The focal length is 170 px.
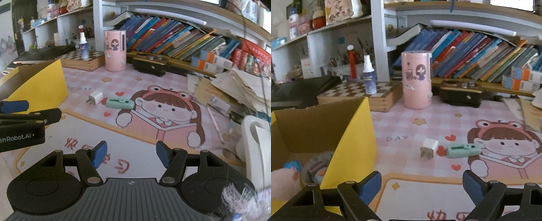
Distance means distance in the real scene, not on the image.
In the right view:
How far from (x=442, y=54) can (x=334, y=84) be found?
452mm

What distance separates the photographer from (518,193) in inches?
2.81

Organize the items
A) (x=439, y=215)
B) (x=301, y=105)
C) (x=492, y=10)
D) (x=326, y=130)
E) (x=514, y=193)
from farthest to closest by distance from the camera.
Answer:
(x=301, y=105) > (x=492, y=10) > (x=326, y=130) > (x=439, y=215) > (x=514, y=193)

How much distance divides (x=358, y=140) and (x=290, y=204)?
0.552 ft

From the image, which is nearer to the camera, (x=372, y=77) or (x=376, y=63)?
(x=372, y=77)

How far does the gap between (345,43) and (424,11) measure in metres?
0.530

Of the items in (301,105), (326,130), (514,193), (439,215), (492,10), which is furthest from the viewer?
(301,105)

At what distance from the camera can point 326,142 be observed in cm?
33.1

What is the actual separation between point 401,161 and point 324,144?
0.171 metres

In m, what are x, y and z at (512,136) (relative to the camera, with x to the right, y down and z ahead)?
(0.251, 0.057, 0.346)

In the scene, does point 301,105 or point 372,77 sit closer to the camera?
point 372,77

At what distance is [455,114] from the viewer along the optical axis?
456 millimetres

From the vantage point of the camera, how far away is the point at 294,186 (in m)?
0.202

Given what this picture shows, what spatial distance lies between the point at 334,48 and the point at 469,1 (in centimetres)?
75.5

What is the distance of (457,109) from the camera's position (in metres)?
0.486

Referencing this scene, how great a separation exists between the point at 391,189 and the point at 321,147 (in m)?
0.193

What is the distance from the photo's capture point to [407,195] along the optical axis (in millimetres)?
238

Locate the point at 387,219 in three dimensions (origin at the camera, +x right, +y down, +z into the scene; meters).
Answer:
(-0.030, 0.149, 0.202)

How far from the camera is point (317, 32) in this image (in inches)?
28.64

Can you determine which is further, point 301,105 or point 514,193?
point 301,105

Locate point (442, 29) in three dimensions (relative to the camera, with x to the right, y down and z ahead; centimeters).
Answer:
(12.7, -31.0, 58.5)

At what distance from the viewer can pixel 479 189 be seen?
95mm

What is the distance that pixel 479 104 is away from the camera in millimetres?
487
